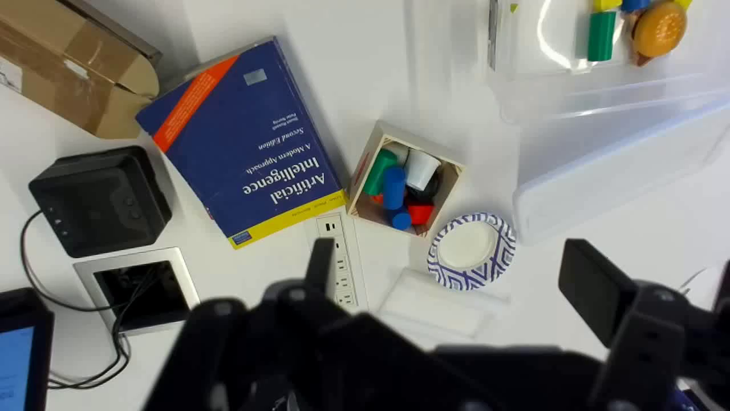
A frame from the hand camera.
Q1. Distance between the blue book at 242,145 and the black box at 101,200 please
Give it in inches. Round it. Return JSON.
A1. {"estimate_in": 7}

Q2. Depth to the black box at 101,200, please. Give it in inches. Round it. Return JSON.
A2. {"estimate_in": 21}

Q3. Where along the depth axis is the blue book at 242,145, counting from the camera? Give it in inches. Round it. Return JSON.
A3. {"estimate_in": 21}

Q4. Is the blue book at 242,145 more than 5 inches wide, edge to edge? Return JSON.
A4. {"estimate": true}

